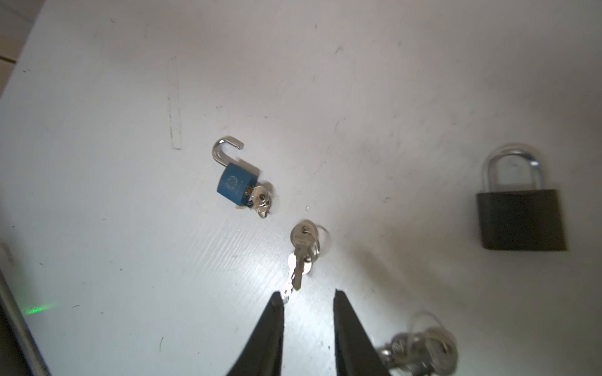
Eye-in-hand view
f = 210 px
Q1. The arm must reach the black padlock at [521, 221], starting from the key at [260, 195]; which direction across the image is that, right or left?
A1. Right.

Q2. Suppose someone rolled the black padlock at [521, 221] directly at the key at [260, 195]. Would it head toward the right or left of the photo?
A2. Left.

